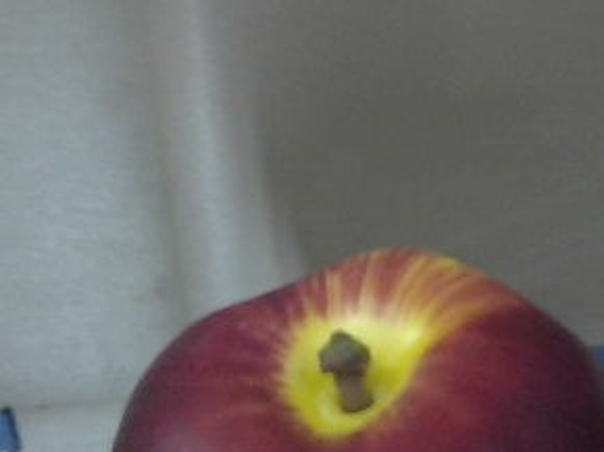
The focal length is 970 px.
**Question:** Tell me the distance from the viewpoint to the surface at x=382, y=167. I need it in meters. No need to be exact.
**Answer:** That's 0.20 meters.

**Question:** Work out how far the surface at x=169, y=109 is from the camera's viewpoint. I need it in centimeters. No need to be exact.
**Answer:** That's 19 centimeters.

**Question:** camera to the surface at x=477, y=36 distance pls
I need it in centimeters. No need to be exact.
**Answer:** 19 centimeters from the camera.

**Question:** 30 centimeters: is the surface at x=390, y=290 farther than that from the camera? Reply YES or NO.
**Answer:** NO.

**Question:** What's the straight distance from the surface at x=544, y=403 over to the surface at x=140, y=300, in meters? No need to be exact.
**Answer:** 0.11 meters or so.

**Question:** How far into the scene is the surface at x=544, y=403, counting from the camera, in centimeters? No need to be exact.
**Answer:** It's 12 centimeters away.

